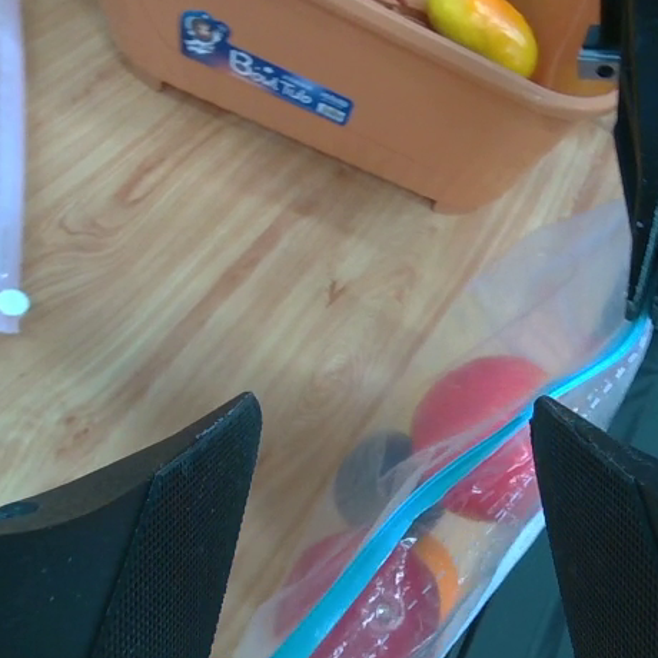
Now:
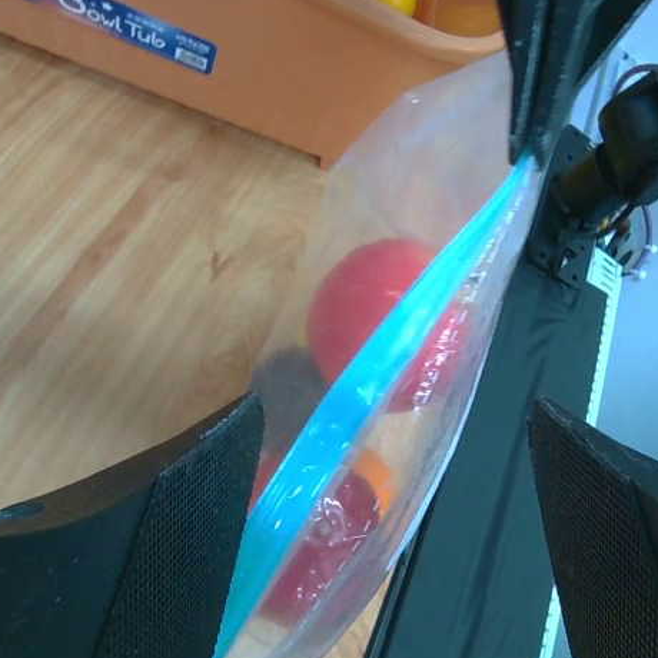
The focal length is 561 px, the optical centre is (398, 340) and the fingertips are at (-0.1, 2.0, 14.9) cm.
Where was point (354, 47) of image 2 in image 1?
[474, 105]
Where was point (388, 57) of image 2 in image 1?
[505, 114]
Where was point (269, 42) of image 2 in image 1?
[399, 99]
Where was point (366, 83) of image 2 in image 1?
[483, 137]
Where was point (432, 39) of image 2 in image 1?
[548, 99]
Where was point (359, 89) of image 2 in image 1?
[476, 141]
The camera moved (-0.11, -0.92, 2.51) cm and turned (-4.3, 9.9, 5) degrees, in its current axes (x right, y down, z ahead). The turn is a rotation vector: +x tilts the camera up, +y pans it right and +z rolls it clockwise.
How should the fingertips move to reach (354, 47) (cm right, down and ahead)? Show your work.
In image 1: (474, 105)
Lens distortion: small
Without the rotation = (474, 105) rotated by (4.3, -9.9, -5) degrees = (354, 54)
Parallax in y = 54 - 47 = 7 px, too small to triangulate
Depth by eye ~ 31.4 cm
Right of the camera ~ -2.5 cm
Down from the camera ~ -16.6 cm
Offset = (right, down, depth) - fingertips = (-2.5, -16.6, 31.4) - (-0.1, 2.0, 14.9) = (-2.4, -18.6, 16.5) cm
Between the fingers? no
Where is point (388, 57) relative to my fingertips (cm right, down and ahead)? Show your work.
In image 1: (505, 114)
Lens distortion: small
Without the rotation = (505, 114) rotated by (4.3, -9.9, -5) degrees = (387, 63)
Parallax in y = 63 - 57 = 6 px, too small to triangulate
Depth by eye ~ 31.7 cm
Right of the camera = (x - centre x) * depth / focal length = (388 - 398) * 31.7 / 561 = -0.6 cm
Down from the camera = (y - centre y) * depth / focal length = (57 - 340) * 31.7 / 561 = -16.0 cm
Offset = (right, down, depth) - fingertips = (-0.6, -16.0, 31.7) - (-0.1, 2.0, 14.9) = (-0.5, -18.0, 16.8) cm
Between the fingers? no
